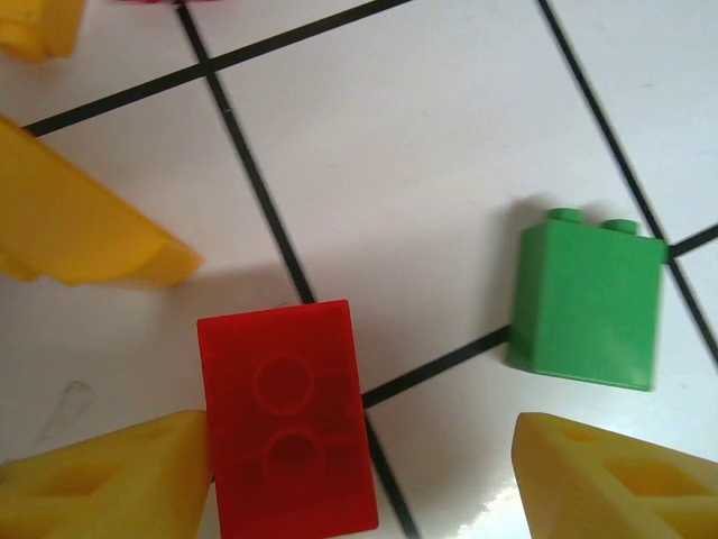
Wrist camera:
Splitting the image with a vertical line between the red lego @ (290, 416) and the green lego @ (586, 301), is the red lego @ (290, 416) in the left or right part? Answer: Left.
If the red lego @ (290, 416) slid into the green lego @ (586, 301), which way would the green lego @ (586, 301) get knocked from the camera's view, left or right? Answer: Right.
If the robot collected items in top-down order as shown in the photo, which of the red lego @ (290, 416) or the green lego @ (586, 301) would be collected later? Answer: The red lego.
